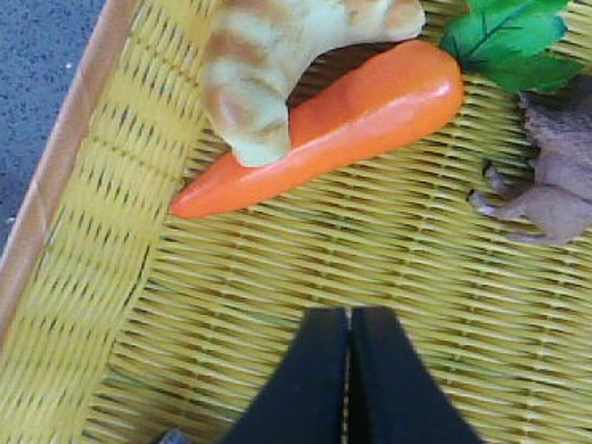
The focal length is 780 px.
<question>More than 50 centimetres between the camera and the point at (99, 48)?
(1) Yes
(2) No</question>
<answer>(2)</answer>
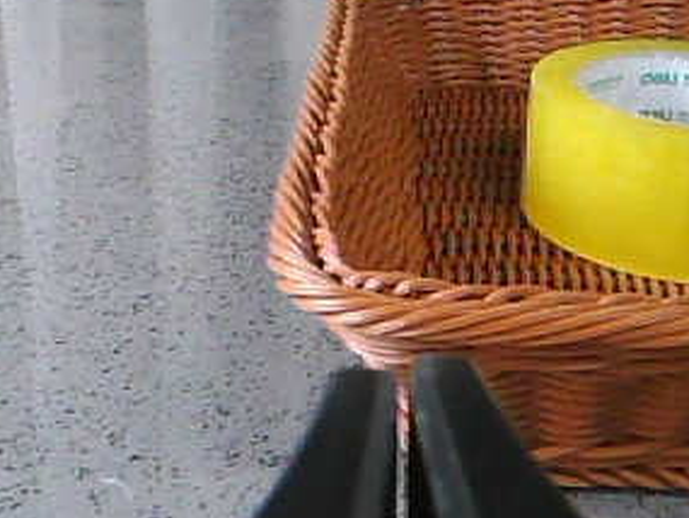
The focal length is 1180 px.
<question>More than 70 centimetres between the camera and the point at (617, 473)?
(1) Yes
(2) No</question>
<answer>(2)</answer>
